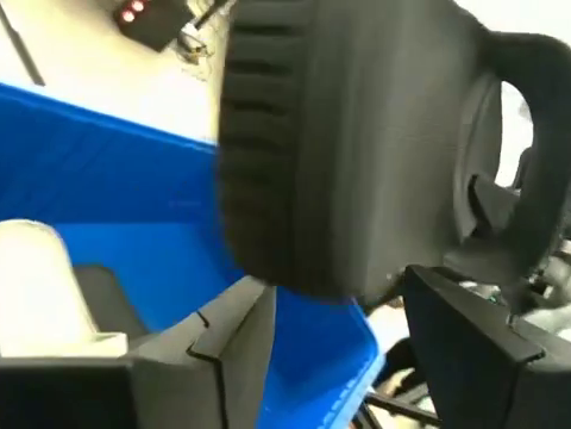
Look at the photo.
The surface at x=507, y=341 has a depth from the camera of 6.2 cm.
From the surface at x=138, y=221 to the surface at x=131, y=76 it is 259.1 cm.
As the crow flies, the surface at x=339, y=330 to the surface at x=507, y=341 is 63.0 cm.
The depth of the surface at x=253, y=373 is 8.2 cm.
In this photo, of the surface at x=131, y=76 and the surface at x=339, y=330, the more distant one is the surface at x=131, y=76.
The surface at x=138, y=221 appears at a camera distance of 66.7 cm.
From the lens, the surface at x=537, y=298 is about 25.7 cm away.
